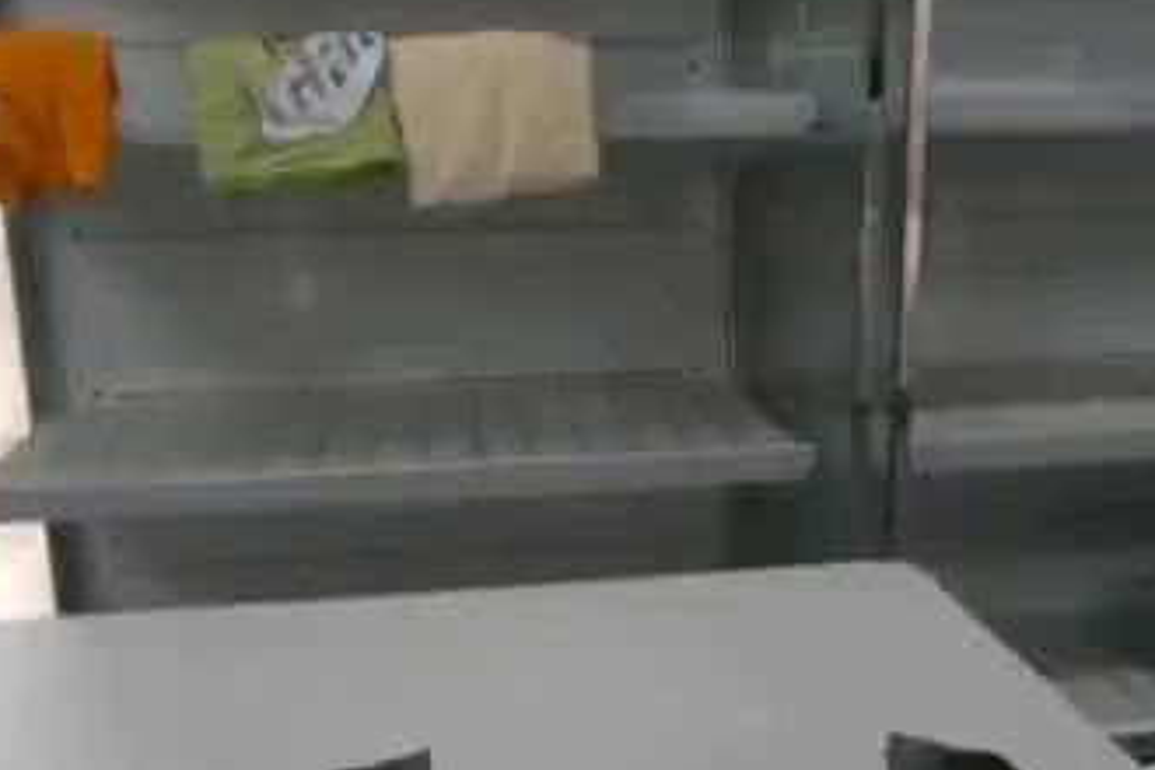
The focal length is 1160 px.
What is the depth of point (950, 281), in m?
1.633
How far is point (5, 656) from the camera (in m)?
0.623
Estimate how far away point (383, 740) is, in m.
0.530
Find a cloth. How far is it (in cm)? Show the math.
Pixel: (8, 92)
Endpoints: (8, 33), (8, 204)
Apparent size = 204 - 33 = 171 px
Actual size: about 15.4 cm
Distance = focal length * actual size / apparent size = 1160 * 15.4 / 171 = 104.5 cm
